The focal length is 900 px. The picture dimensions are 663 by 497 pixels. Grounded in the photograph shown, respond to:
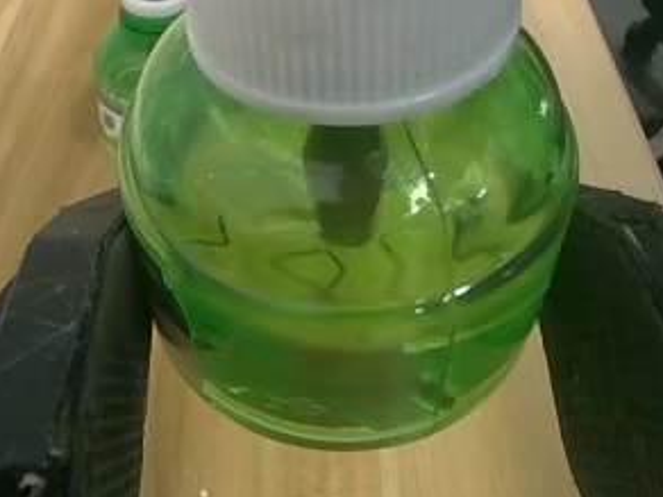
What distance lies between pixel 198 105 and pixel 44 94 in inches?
9.95

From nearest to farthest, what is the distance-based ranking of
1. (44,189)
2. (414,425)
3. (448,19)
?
(448,19) → (414,425) → (44,189)

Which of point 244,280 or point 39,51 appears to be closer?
point 244,280

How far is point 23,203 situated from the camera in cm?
26.7

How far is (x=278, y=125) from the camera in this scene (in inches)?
2.70

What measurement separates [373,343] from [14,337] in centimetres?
2.8

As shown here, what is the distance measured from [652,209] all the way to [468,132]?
0.83 inches

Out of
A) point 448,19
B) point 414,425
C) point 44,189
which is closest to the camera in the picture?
point 448,19

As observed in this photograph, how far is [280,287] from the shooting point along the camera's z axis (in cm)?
7.4

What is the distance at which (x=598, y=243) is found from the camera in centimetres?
8.1

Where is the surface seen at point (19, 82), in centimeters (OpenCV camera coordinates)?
(-11.2, -5.9, 30.9)

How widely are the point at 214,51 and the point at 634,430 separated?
0.044m

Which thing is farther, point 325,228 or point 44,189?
point 44,189

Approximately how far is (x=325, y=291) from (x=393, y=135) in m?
0.014

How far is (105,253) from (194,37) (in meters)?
0.021

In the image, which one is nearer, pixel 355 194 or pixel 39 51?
pixel 355 194

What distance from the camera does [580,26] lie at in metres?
0.357

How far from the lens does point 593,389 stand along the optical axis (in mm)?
83

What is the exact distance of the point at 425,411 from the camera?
8.4cm

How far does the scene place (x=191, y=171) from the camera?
0.240 ft

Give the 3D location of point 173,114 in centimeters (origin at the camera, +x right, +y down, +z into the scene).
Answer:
(-1.3, -1.1, 7.4)

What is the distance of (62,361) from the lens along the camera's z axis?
0.065 m

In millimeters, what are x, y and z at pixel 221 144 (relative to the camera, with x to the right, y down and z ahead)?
(-9, -8, 71)
